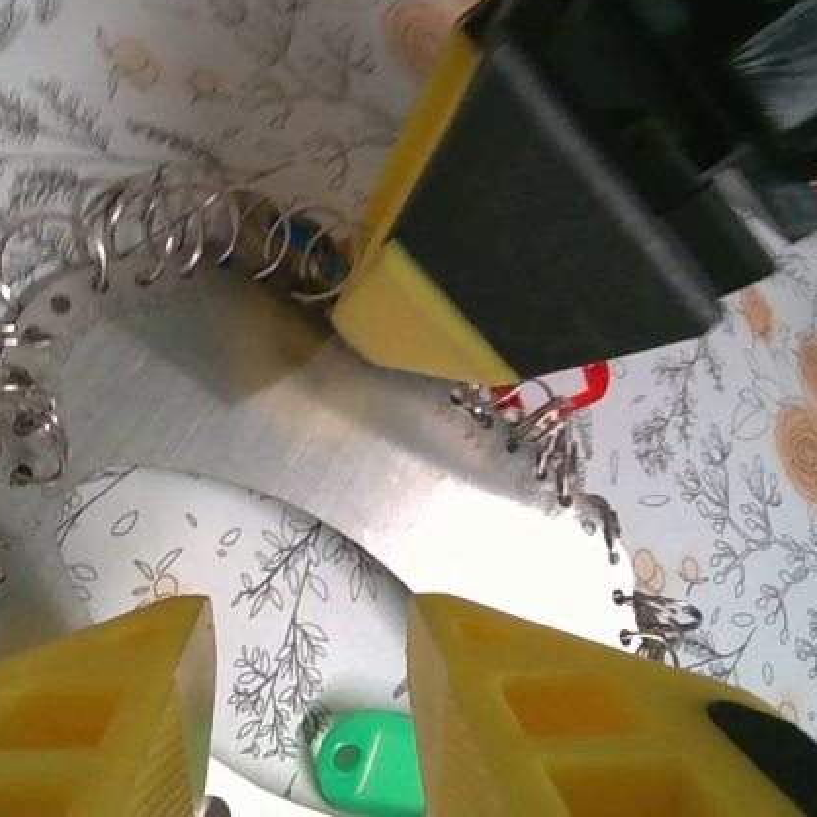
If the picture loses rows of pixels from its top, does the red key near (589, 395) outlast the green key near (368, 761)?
No.
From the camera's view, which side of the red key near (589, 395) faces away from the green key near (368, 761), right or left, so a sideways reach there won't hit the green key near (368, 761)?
Right.
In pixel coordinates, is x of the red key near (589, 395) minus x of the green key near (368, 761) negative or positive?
Positive.
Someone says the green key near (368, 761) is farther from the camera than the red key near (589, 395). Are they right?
No.
